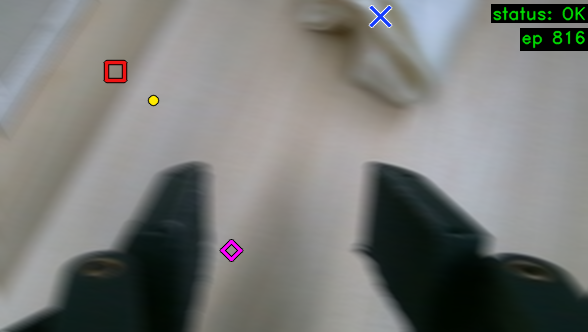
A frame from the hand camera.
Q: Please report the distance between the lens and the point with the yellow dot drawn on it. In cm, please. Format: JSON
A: {"answer_cm": 16.9}
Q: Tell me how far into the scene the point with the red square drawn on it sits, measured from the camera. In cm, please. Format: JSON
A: {"answer_cm": 17.1}
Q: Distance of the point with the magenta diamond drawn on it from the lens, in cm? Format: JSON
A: {"answer_cm": 15.2}
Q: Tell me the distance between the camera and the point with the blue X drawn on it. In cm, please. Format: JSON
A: {"answer_cm": 16.4}
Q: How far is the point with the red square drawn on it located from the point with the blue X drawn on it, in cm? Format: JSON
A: {"answer_cm": 11.1}
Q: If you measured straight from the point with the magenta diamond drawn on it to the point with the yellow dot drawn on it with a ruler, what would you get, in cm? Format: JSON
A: {"answer_cm": 7.1}
